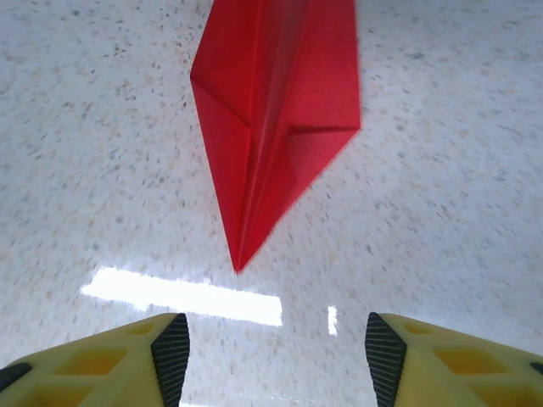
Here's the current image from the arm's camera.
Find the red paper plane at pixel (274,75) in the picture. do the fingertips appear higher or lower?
lower

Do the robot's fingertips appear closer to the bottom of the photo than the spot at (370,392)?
no

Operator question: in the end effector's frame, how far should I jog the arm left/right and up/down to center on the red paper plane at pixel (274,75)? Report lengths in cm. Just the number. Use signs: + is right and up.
[-0.1, 5.5]

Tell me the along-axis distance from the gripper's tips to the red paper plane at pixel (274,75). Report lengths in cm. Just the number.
14.6

